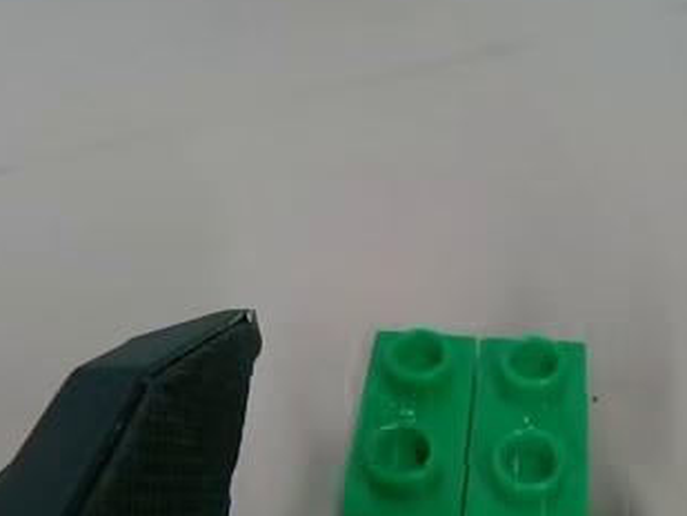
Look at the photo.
Guess how far the spot at (183, 499) is from the lens.
=> 81mm.
How far off is the spot at (479, 505) from whoever took this picture?
=> 104mm.
Has the spot at (534, 490) got more than 200mm of space between it and the camera? (yes/no)
=> No.
closer to camera: the spot at (572, 425) or the spot at (645, 514)?
=> The spot at (572, 425).
Check whether the spot at (645, 363) lies at a greater depth than the spot at (92, 443). (yes/no)
=> Yes.
The spot at (645, 363) from the spot at (534, 490), distance?
=> 68mm.
What is the true 3D distance from the spot at (572, 425) to the spot at (183, 499)?
=> 52mm.
